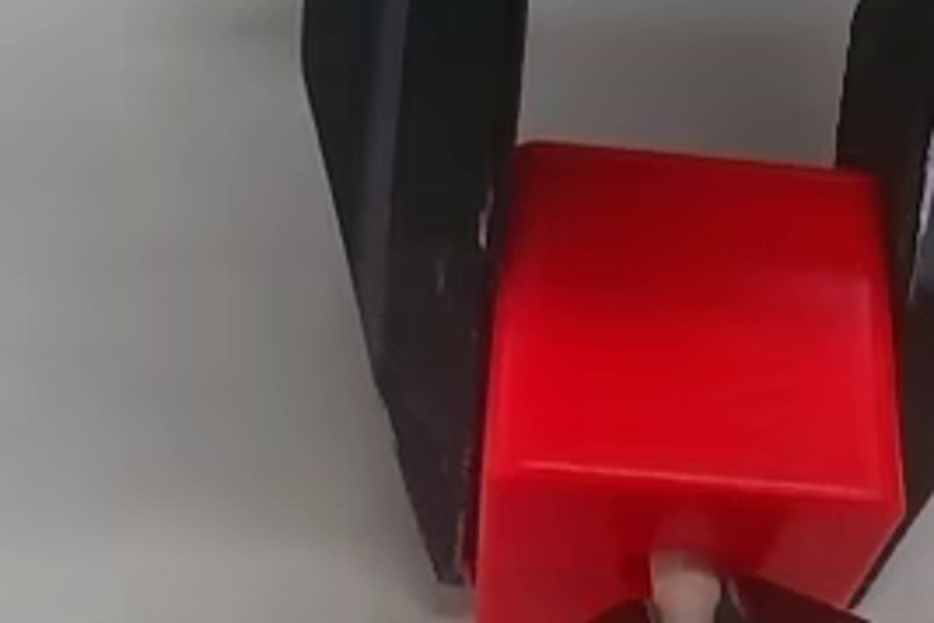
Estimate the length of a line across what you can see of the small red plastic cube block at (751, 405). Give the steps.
Real size: about 2.8 cm
Endpoints: (491, 388), (896, 415)
Size in the image = sqrt((896 - 491)^2 + (415 - 388)^2) = 406 px
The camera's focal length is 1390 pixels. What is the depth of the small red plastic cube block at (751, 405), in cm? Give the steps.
Depth = focal length * real size / size in the image = 1390 * 2.8 / 406 = 9.6 cm
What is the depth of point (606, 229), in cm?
9.9
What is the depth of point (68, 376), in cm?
12.5
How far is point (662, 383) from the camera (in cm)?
9.4
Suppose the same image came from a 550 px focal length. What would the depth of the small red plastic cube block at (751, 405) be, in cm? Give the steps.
Depth = focal length * real size / size in the image = 550 * 2.8 / 406 = 3.8 cm
